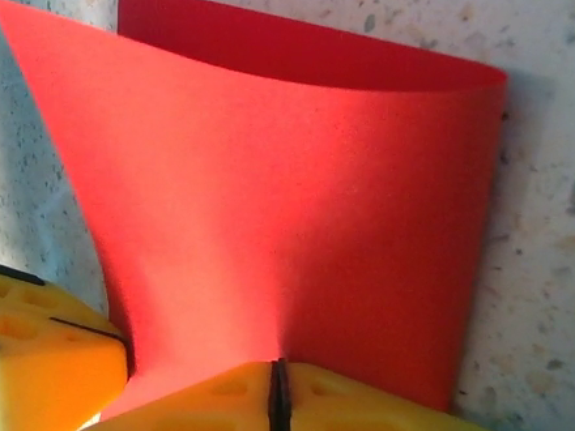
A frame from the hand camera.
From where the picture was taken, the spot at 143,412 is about 70mm away.
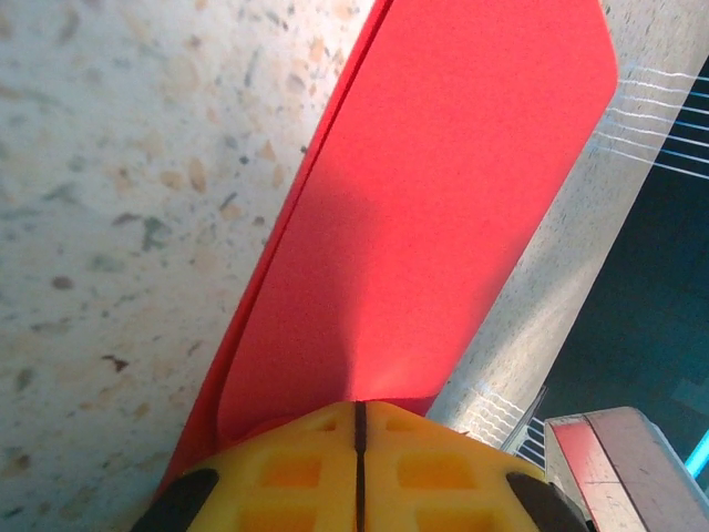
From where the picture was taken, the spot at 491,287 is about 133mm away.
